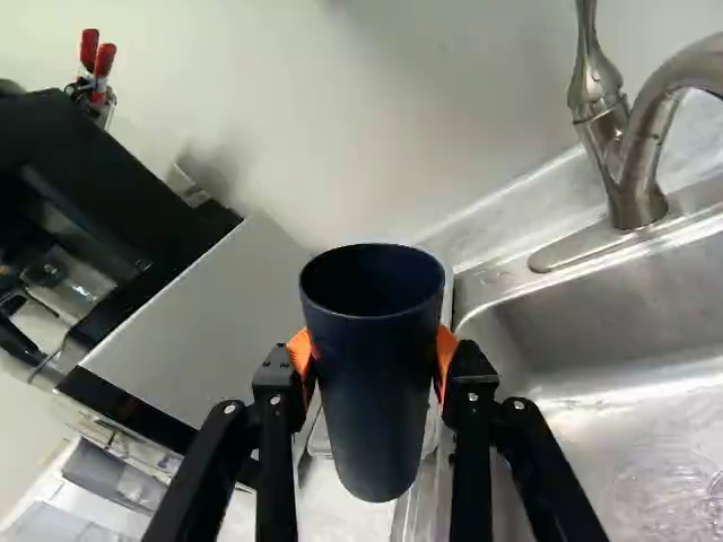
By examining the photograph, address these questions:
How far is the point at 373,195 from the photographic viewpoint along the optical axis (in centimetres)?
50.9

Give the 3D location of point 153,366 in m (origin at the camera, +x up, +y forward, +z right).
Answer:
(-0.098, 0.305, -0.249)

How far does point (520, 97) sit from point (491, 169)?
9.8 centimetres

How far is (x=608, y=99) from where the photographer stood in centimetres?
25.2

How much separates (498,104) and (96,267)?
0.62m

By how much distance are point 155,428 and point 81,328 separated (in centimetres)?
14.7

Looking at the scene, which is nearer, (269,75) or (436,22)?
(436,22)

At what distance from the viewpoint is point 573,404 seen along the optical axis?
1.356 ft

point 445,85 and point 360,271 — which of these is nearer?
point 360,271

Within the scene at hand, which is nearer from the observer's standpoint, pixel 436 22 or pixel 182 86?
pixel 436 22

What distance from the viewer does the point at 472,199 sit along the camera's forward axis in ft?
1.52

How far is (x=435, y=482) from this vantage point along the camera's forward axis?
0.28m

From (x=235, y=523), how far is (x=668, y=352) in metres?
0.71

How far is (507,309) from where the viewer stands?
0.40 metres

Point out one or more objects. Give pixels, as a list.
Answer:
- dark cup (373,390)

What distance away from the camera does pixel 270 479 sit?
0.09m

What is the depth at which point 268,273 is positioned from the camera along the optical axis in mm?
467

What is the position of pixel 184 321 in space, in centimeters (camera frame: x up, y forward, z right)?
(-5.2, 34.7, -24.1)
